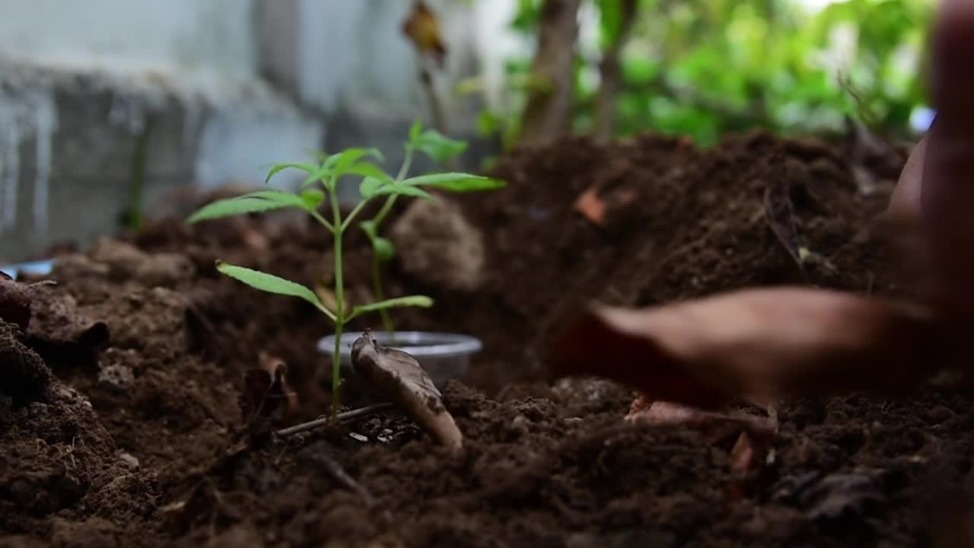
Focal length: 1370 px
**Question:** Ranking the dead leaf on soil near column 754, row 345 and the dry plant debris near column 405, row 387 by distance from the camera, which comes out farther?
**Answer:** the dry plant debris

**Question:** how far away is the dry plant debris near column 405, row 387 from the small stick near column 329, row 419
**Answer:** 2.4 cm

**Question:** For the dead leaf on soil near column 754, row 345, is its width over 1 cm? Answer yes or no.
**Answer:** yes

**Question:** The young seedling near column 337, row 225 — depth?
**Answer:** 40.4 cm

